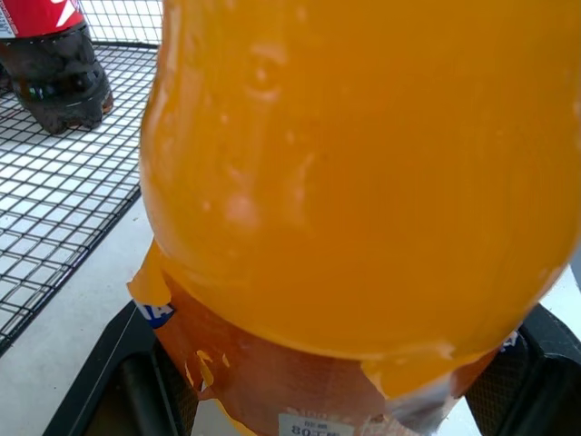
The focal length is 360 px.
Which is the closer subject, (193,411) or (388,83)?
(388,83)

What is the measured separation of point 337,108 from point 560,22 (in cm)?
2.9

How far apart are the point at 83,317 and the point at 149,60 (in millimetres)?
287

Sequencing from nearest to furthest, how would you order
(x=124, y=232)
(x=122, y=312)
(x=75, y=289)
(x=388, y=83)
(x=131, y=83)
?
(x=388, y=83) < (x=122, y=312) < (x=75, y=289) < (x=124, y=232) < (x=131, y=83)

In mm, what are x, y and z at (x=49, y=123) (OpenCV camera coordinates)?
(-170, -68, 250)

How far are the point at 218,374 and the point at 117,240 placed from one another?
143 millimetres

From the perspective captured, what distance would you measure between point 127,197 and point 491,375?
199 mm

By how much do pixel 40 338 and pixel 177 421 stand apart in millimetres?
108

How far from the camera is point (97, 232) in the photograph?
18.9 centimetres

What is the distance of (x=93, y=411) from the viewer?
2.19 inches

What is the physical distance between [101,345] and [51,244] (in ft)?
0.491

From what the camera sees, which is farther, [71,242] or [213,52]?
[71,242]

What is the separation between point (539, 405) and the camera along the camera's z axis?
0.062 meters

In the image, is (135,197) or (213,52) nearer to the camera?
(213,52)

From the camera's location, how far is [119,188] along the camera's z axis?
8.48 inches

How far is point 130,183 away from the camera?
21.9cm

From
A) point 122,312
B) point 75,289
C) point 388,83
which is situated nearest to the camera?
point 388,83

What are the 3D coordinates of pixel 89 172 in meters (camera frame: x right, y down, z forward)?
(-0.129, -0.030, 0.228)

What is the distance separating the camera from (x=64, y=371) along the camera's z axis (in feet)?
0.438

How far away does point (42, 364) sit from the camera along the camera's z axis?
136 millimetres

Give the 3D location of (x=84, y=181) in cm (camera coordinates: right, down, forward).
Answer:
(-12.8, -2.4, 22.2)

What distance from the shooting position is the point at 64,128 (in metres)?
0.258

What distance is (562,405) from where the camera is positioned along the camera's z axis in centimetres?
6.0
